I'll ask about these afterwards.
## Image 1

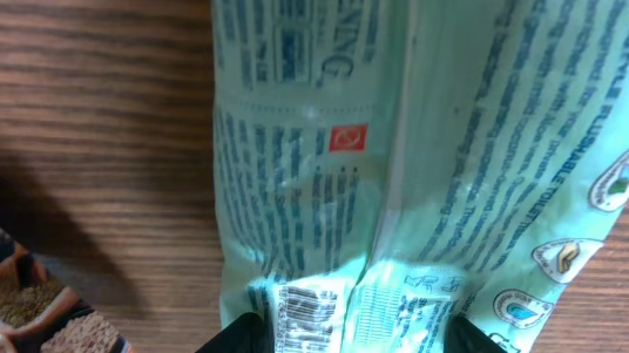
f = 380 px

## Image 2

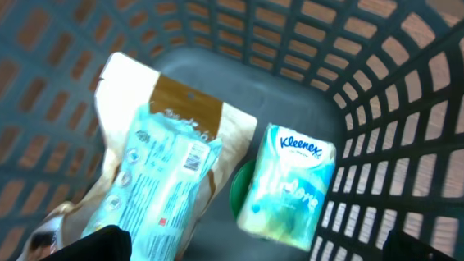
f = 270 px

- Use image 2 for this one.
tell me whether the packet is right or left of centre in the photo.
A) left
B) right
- A)
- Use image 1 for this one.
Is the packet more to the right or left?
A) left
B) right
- B)
